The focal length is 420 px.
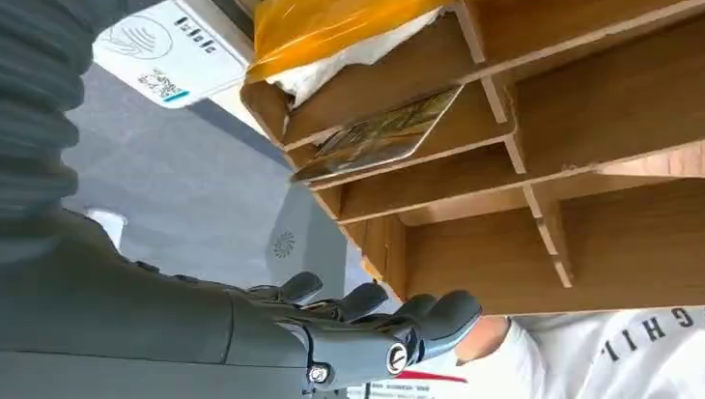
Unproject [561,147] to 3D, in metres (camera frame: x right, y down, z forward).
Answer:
(0.084, -0.021, 0.167)

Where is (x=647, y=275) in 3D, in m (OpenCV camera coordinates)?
(0.140, 0.036, 0.195)

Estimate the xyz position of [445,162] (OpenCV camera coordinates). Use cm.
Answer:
(4.5, -1.8, 20.1)

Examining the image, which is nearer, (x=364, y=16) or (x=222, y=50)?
(x=364, y=16)

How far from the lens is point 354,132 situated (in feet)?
0.56

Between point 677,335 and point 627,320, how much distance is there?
0.242 ft

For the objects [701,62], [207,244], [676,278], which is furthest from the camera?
[207,244]

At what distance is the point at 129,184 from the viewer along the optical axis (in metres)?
2.25

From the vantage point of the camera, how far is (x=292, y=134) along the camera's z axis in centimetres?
19.9

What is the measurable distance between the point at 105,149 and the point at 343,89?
207.2 cm

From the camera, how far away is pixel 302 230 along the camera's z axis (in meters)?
1.32

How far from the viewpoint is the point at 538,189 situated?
18.8cm

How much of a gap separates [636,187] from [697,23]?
0.09m

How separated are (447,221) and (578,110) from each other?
11.6 centimetres

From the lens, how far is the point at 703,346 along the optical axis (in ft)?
2.07

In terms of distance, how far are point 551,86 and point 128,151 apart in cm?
206.2

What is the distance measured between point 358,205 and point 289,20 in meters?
0.10

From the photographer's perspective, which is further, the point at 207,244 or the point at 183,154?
the point at 207,244

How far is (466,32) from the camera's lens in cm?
14.1

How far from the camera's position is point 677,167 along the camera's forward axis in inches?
6.94

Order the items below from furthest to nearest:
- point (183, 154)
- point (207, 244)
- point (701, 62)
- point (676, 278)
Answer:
point (207, 244)
point (183, 154)
point (676, 278)
point (701, 62)

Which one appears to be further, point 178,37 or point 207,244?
point 207,244

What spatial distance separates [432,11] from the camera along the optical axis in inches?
5.84
